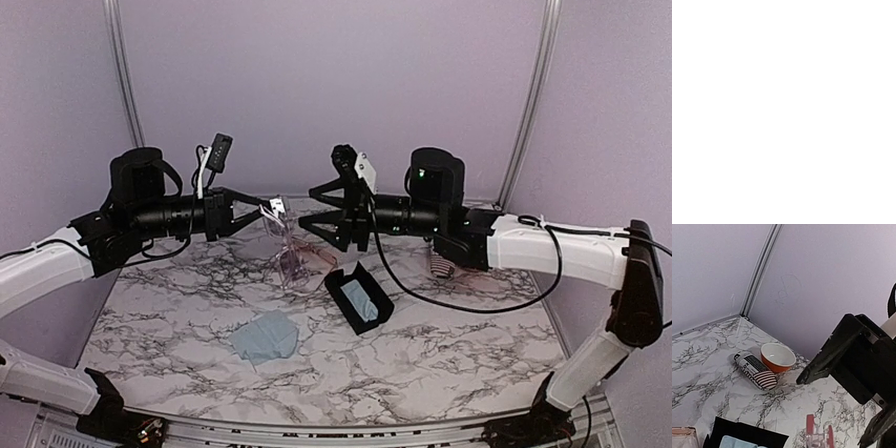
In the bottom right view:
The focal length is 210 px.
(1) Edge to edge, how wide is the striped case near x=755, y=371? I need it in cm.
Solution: 6.1 centimeters
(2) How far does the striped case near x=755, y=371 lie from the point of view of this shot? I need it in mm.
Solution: 576 millimeters
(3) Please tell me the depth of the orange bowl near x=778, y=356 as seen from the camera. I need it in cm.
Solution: 70.0 centimeters
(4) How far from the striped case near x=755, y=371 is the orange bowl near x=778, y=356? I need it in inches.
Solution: 5.5 inches
